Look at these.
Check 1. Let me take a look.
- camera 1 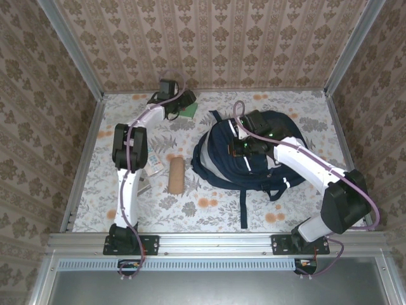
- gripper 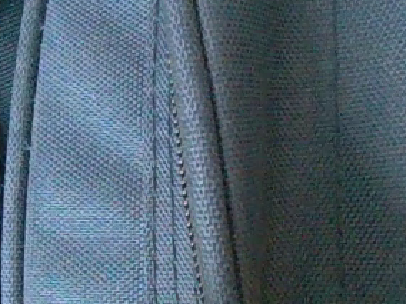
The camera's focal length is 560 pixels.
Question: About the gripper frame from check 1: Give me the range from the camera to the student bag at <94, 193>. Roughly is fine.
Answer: 12 cm

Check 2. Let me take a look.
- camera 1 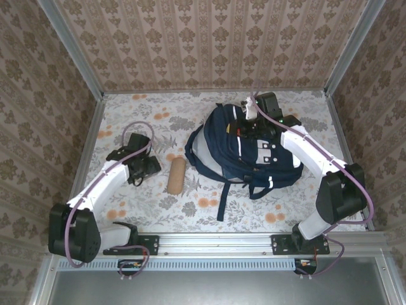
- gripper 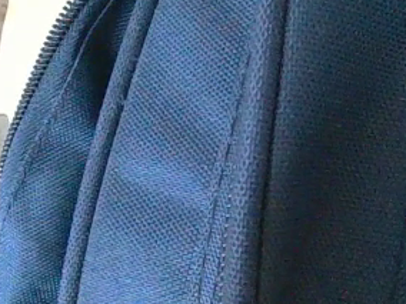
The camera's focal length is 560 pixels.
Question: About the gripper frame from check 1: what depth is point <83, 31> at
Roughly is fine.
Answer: 12 cm

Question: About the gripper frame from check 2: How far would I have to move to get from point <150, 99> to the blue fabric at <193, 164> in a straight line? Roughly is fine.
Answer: 2 cm

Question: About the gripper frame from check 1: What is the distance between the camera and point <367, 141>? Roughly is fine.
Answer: 11 cm

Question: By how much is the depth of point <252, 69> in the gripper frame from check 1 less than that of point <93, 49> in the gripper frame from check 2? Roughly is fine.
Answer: 3 cm

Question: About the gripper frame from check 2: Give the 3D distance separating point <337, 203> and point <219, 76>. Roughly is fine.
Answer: 3 cm

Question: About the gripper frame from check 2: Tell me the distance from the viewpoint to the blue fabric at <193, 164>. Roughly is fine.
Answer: 11 cm

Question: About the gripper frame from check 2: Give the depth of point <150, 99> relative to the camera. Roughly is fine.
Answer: 12 cm

